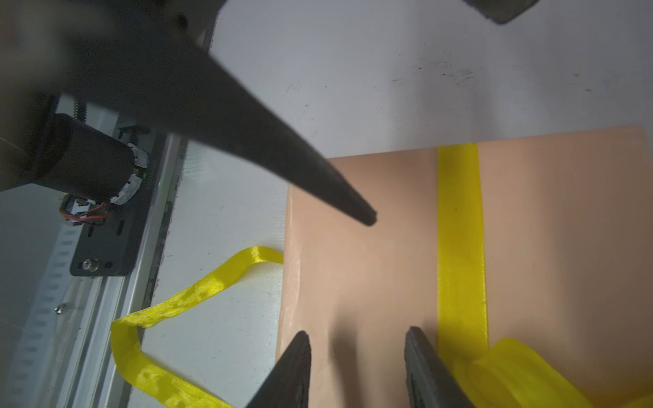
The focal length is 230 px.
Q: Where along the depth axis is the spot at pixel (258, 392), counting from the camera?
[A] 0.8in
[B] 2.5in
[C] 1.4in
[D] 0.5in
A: B
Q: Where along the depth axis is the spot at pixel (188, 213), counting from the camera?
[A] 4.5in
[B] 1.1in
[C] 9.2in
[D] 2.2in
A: C
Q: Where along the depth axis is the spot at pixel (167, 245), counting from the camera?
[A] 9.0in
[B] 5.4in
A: A
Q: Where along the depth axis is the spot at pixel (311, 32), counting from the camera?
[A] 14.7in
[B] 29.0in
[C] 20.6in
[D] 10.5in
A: D
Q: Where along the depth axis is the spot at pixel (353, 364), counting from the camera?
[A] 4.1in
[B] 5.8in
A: A
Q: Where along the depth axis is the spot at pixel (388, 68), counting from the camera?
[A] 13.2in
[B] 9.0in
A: B
